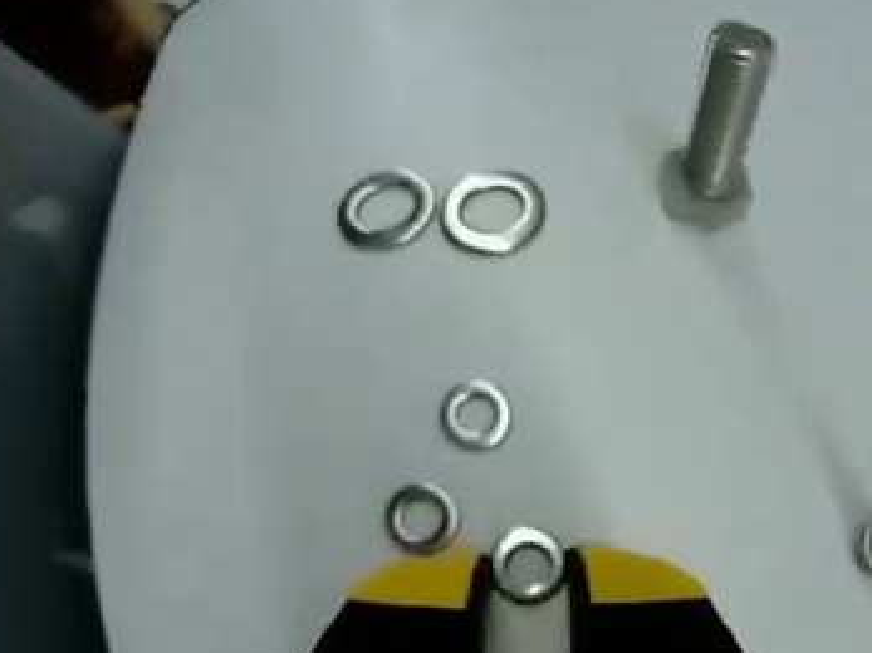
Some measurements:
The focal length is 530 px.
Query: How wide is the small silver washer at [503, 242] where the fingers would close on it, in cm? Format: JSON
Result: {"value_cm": 3.4}
